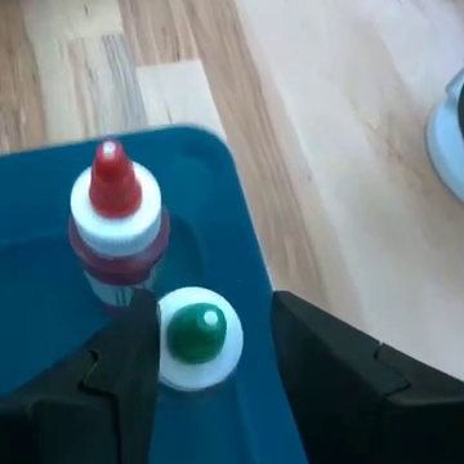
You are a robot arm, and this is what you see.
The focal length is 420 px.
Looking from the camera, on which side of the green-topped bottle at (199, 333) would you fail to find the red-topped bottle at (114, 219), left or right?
right

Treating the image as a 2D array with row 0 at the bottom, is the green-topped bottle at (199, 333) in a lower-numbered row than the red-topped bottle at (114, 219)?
yes

